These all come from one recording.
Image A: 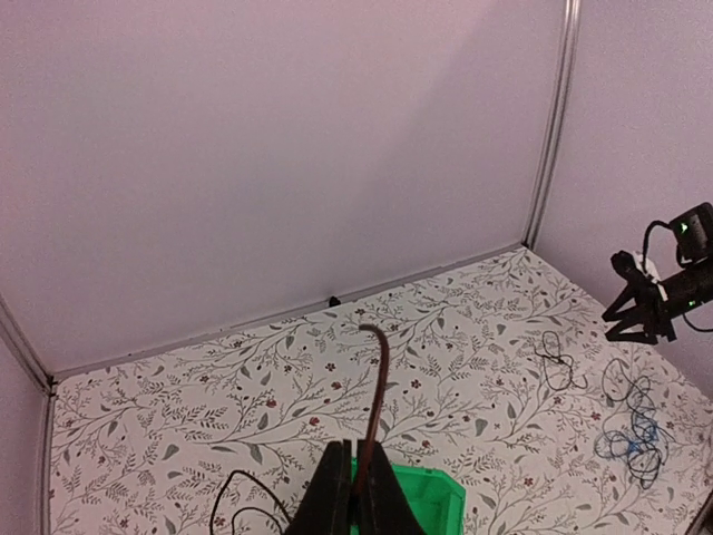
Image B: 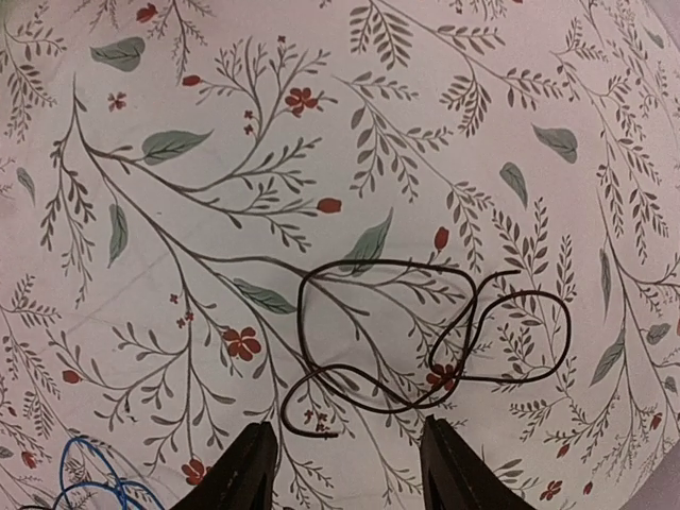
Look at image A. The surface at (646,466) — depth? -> Somewhere near 410 mm.
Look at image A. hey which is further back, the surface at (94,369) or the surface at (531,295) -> My answer is the surface at (531,295).
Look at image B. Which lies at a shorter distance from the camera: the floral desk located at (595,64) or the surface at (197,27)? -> The closer one is the surface at (197,27).
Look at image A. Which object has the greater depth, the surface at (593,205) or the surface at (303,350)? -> Farther: the surface at (593,205)
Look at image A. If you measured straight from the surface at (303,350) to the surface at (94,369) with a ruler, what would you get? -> That's roughly 402 mm.
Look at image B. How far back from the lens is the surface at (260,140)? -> It's roughly 144 mm from the lens.
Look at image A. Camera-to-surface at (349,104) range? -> Depth: 572 mm.
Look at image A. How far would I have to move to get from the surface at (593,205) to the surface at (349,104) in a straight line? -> About 605 mm, straight-line.
